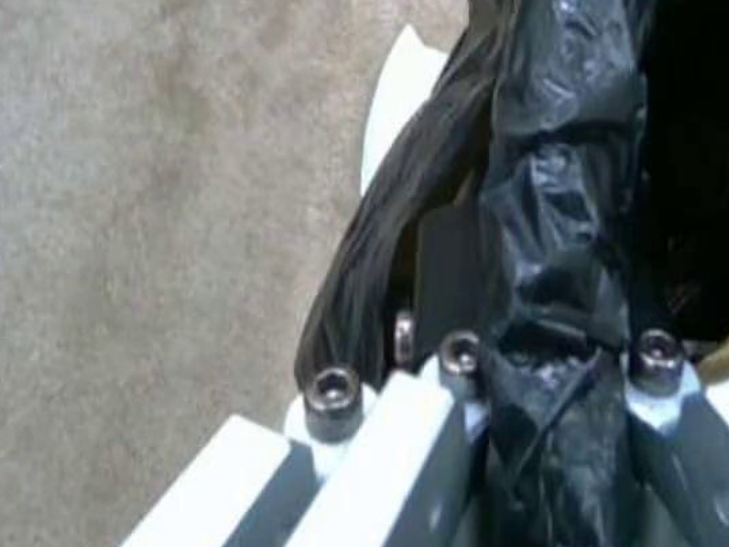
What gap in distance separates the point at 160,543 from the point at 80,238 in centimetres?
53.1

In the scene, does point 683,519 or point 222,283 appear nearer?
point 683,519

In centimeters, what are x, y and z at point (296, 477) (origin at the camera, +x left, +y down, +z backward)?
(0.8, 1.8, -8.1)

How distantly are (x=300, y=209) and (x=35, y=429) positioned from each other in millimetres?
225

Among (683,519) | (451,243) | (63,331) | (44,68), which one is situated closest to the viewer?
(683,519)

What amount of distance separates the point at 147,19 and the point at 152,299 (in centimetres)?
20.8

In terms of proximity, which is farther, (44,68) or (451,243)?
(44,68)

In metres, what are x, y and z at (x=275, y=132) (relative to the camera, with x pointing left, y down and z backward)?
(0.077, -0.095, -0.598)

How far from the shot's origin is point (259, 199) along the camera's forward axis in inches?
22.73

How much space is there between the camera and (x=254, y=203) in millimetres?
576

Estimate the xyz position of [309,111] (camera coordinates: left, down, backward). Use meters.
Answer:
(0.049, -0.111, -0.608)

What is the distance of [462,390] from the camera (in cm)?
8.7

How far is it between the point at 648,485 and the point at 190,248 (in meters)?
0.511

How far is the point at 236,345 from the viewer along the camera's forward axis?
1.768 ft

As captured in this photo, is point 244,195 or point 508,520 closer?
point 508,520

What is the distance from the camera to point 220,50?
0.619m

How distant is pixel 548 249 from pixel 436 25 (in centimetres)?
59.0

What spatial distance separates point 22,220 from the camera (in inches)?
22.03

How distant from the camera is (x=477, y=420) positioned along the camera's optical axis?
0.283 feet

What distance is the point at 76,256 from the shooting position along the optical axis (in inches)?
21.78

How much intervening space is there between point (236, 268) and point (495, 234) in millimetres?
484

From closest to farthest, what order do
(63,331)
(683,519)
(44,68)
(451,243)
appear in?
(683,519)
(451,243)
(63,331)
(44,68)

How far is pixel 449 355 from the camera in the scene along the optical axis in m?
0.090
